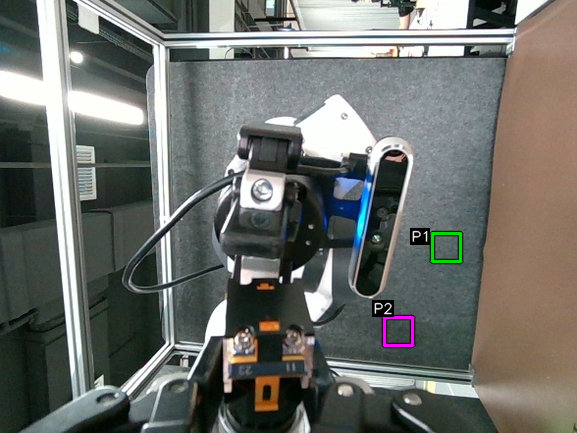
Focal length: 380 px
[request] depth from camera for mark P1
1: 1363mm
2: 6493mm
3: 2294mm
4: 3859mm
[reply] 1: 1363mm
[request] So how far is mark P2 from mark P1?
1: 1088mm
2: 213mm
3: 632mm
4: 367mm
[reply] 4: 367mm
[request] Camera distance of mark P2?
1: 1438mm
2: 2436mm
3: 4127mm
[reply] 1: 1438mm
